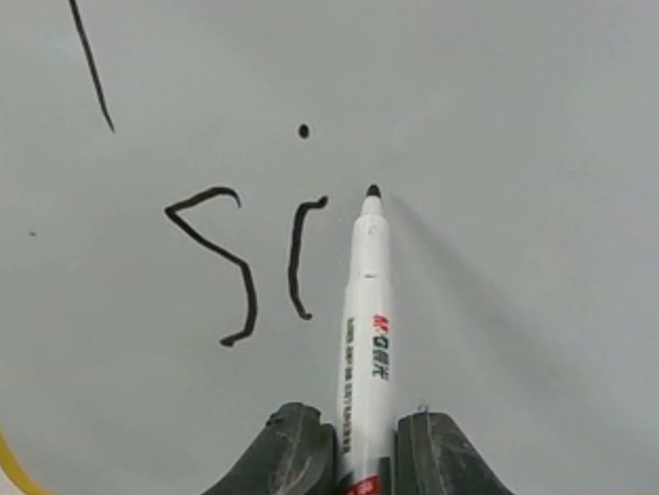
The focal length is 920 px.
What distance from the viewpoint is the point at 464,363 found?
229 millimetres

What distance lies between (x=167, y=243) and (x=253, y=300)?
26mm

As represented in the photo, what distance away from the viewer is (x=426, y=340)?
228 millimetres

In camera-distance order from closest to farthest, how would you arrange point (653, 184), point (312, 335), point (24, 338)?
point (653, 184) < point (312, 335) < point (24, 338)

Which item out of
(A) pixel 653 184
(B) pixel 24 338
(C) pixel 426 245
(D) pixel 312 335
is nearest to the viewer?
(A) pixel 653 184

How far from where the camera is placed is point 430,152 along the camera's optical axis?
0.20 metres

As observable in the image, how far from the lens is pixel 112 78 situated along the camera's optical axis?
8.20 inches

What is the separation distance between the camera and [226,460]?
0.873ft

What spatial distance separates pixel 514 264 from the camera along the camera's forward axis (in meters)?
0.21

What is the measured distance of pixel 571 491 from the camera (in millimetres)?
244

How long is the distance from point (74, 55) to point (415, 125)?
0.251ft

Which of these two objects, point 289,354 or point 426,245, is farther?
point 289,354

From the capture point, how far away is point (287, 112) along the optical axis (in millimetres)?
203

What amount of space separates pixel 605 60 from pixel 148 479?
18.1 cm

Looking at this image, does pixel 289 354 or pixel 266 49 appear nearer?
pixel 266 49

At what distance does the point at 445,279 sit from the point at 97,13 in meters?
0.10

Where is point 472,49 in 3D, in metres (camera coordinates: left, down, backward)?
(-0.029, -0.040, -0.186)

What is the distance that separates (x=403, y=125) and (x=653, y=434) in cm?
10.4

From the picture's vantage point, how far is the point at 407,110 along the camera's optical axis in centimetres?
19.6

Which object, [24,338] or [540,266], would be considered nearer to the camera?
[540,266]

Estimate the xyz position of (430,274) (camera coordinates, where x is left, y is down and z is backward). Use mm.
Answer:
(-24, 7, -217)

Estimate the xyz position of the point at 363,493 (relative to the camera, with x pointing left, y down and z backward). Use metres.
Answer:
(-0.005, 0.034, -0.123)

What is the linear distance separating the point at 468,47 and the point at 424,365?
0.08 meters
